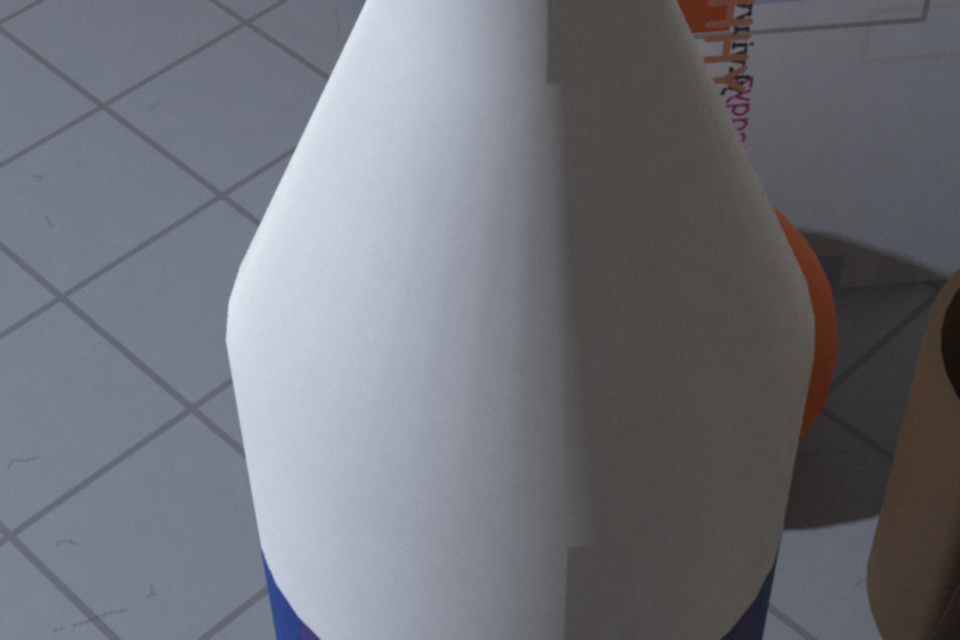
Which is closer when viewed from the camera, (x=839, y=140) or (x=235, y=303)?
(x=235, y=303)

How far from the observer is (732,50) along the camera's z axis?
16.86 inches

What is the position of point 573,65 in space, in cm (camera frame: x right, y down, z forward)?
(1.0, -2.6, 18.6)

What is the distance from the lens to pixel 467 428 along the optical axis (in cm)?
20.4

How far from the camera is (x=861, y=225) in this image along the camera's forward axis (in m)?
0.476

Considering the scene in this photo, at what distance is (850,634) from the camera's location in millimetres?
419

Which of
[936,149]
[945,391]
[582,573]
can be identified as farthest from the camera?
[936,149]

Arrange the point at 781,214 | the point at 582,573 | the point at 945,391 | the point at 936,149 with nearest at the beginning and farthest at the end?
the point at 582,573 < the point at 945,391 < the point at 781,214 < the point at 936,149

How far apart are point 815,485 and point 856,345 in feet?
0.162

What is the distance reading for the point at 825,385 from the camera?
417mm

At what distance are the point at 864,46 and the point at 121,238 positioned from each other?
0.696 ft

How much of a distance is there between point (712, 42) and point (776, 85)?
0.073ft

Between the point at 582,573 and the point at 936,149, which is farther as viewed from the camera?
the point at 936,149

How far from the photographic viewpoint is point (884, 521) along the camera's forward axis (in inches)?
16.04

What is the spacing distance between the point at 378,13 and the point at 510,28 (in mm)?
20

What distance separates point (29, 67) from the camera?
563mm

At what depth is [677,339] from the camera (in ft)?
0.671

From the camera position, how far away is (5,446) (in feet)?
1.510

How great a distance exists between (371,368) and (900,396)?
28.9cm

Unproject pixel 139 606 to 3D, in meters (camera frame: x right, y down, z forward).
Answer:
(-0.080, 0.067, 0.427)

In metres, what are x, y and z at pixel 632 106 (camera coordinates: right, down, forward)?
(0.016, -0.023, 0.192)

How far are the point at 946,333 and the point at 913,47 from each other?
82mm
